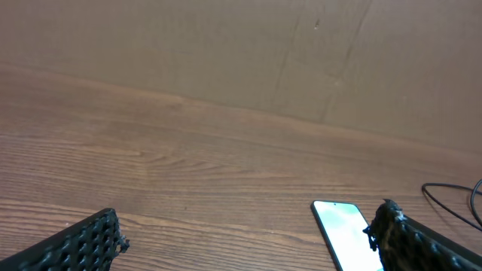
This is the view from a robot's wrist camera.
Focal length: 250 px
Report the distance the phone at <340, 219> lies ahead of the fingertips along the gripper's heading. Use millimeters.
The forward offset of the phone at <340, 219> from the gripper's fingertips along the gripper's pointing direction is 188 millimetres.

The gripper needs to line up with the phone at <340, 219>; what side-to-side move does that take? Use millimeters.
To line the gripper up with the phone at <340, 219>, it needs to move 141 millimetres to the right.

